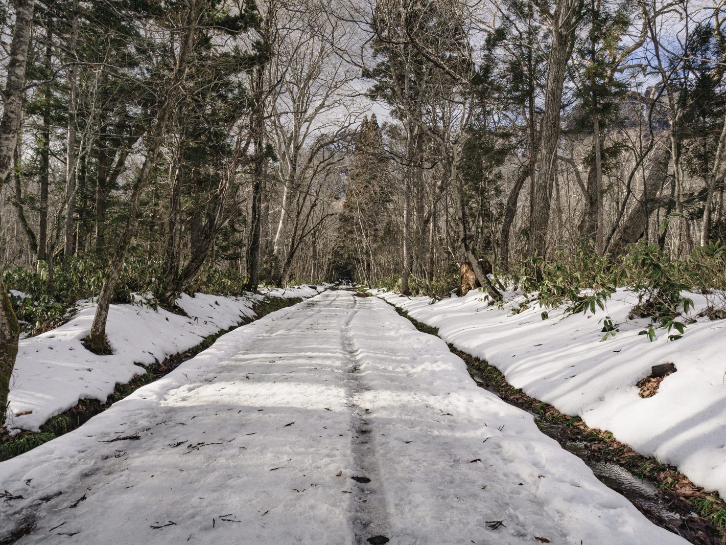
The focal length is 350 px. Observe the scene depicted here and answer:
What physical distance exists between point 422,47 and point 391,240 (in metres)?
25.7

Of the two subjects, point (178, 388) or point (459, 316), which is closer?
point (178, 388)

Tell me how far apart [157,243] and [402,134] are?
13433 mm

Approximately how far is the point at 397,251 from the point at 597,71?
24338mm

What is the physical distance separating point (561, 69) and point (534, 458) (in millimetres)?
8682

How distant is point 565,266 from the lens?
7147 mm

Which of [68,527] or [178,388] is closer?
[68,527]

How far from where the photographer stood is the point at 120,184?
16.8 meters

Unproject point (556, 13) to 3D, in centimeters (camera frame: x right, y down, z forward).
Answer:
(426, -571, 792)

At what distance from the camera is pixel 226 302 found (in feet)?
33.6

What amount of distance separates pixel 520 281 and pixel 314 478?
7.94 metres

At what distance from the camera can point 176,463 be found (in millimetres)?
2406

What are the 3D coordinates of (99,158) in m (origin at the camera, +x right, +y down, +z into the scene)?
(-10.45, -4.50, 13.67)

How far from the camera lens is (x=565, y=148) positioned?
55.6ft

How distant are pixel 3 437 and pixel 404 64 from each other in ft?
44.2

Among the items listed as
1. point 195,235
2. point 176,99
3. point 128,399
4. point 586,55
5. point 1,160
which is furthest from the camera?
point 586,55

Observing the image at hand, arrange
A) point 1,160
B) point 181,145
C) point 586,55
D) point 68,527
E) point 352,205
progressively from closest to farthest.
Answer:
point 68,527 < point 1,160 < point 181,145 < point 586,55 < point 352,205

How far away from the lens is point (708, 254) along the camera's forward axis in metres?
4.73

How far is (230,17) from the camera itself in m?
10.7

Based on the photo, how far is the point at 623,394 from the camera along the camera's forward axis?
346 cm

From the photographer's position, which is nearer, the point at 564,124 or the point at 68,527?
the point at 68,527

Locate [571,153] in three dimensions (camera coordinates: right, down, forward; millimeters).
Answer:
(9727, -5580, 16798)

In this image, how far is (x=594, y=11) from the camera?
40.0 feet
